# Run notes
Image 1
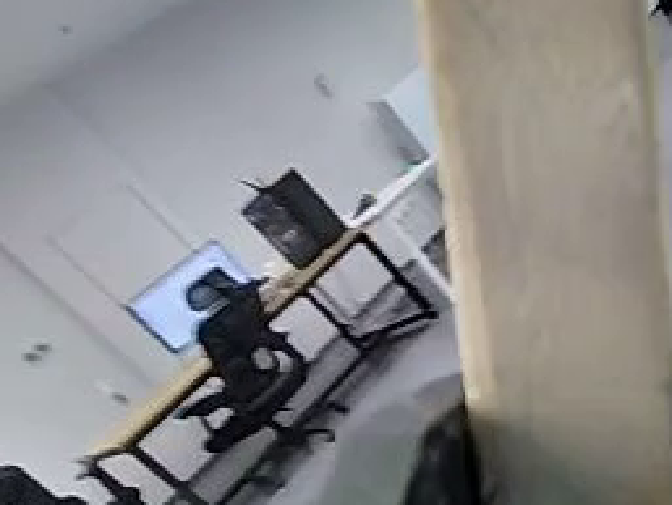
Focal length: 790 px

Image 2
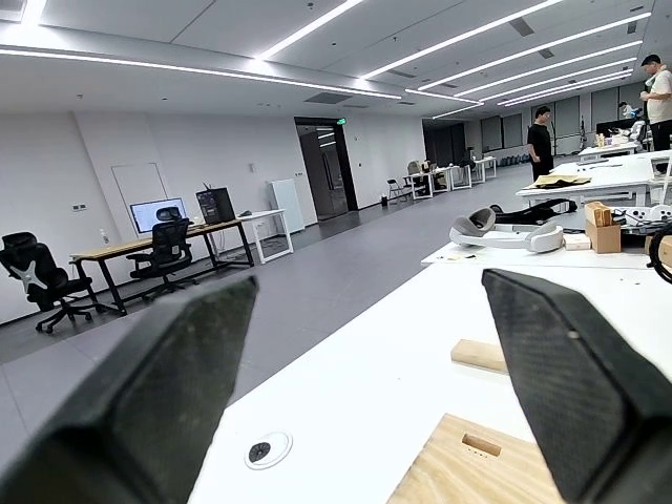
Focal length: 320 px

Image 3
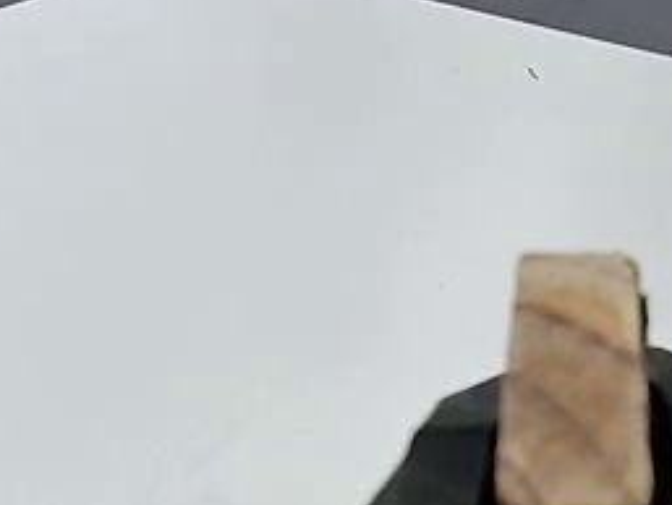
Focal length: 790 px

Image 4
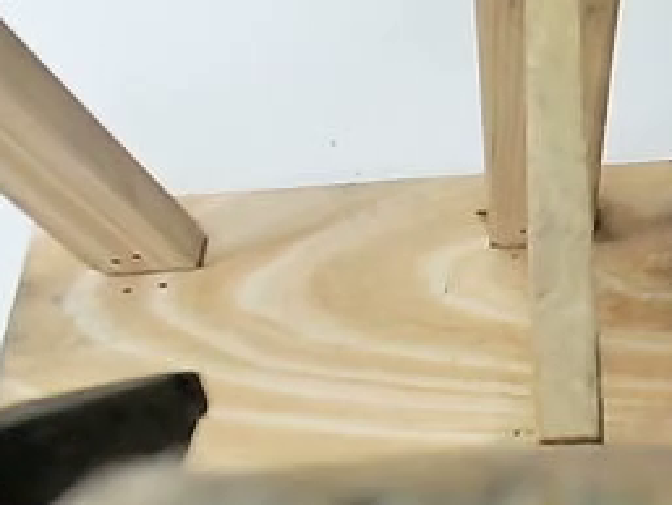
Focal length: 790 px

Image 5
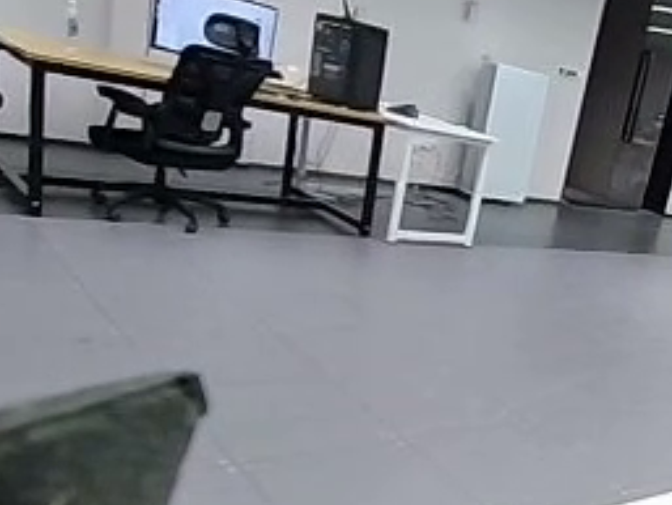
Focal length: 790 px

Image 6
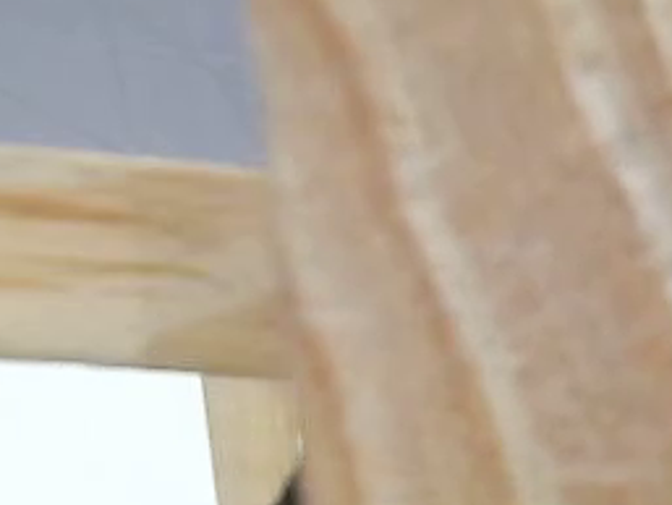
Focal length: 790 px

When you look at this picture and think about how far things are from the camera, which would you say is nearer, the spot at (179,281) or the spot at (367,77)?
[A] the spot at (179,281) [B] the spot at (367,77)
B
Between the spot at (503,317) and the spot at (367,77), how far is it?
2.2cm
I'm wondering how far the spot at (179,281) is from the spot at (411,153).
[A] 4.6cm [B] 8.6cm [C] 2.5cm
A
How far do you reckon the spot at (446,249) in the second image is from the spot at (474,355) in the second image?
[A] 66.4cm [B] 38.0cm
A
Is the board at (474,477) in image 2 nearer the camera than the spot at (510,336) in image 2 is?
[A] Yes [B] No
B
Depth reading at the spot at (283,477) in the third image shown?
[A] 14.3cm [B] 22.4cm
B
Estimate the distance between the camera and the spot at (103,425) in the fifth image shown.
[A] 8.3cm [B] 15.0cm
A
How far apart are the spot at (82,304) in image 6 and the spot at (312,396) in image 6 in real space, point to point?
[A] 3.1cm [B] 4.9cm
B
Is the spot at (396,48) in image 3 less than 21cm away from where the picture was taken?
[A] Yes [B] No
B
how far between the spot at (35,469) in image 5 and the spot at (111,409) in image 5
1.2cm
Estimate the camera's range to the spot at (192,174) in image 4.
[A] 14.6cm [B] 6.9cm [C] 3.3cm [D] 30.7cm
D
